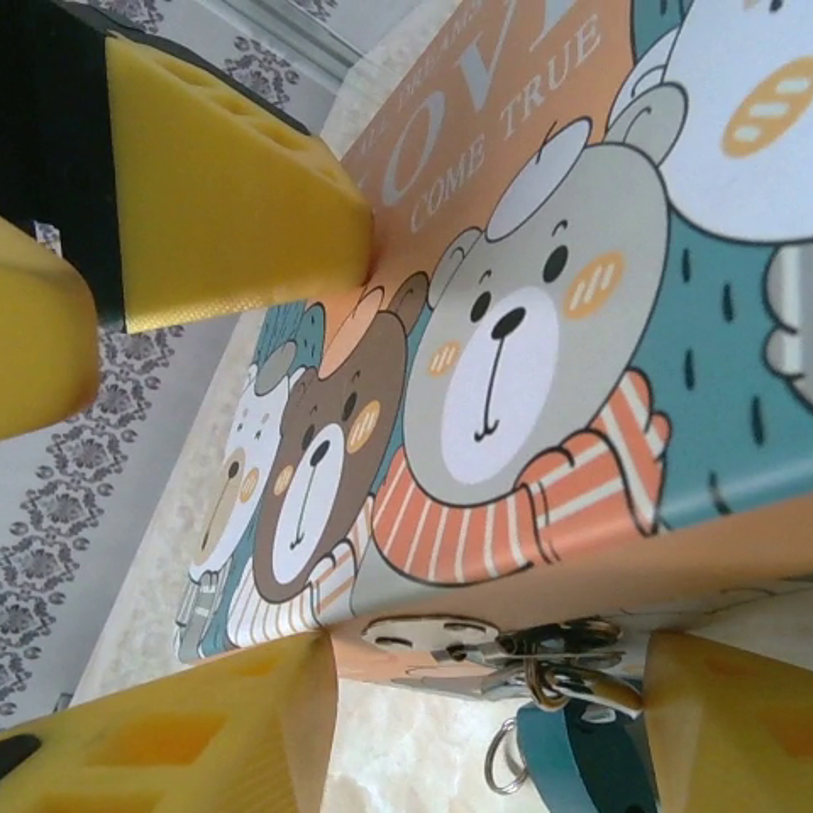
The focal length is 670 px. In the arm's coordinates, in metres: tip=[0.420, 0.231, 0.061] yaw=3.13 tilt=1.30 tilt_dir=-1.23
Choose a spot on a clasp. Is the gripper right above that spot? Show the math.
Clasp: at (486, 641)
Where the gripper would land: (490, 665)
Error right in the picture: about 0.010 m
Error up in the picture: about -0.002 m
Picture right, in the arm's axes = (cos(yaw), sin(yaw)) = (cos(3.13), sin(3.13)) = (-1.000, 0.012)
Picture up, in the arm's axes = (-sin(yaw), cos(yaw)) = (-0.012, -1.000)
Move = error right * picture right + error up * picture up = 0.010 * (-1.000, 0.012) + (-0.002) * (-0.012, -1.000) = (-0.010, 0.002) m
Target = tip + move = (0.420, 0.231) + (-0.010, 0.002) = (0.410, 0.233) m
Length of the move = sqrt((-0.010)^2 + 0.002^2) = 0.010 m
Lined up (within 0.02 m)? 0.010 < 0.02, so yes
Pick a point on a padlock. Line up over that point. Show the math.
Padlock: at (585, 754)
Where the gripper would land: (490, 665)
Error right in the picture: about -0.013 m (measured in the arm's xy plane; from this camera angle, the point appears right of the landing spot)
Error up in the picture: about -0.006 m
Picture right, in the arm's axes = (cos(yaw), sin(yaw)) = (cos(3.13), sin(3.13)) = (-1.000, 0.012)
Picture up, in the arm's axes = (-sin(yaw), cos(yaw)) = (-0.012, -1.000)
Move = error right * picture right + error up * picture up = -0.013 * (-1.000, 0.012) + (-0.006) * (-0.012, -1.000) = (0.013, 0.006) m
Target = tip + move = (0.420, 0.231) + (0.013, 0.006) = (0.433, 0.237) m
Length of the move = sqrt(0.013^2 + 0.006^2) = 0.014 m
Lined up before the move (within 0.02 m)? 0.014 < 0.02, so yes
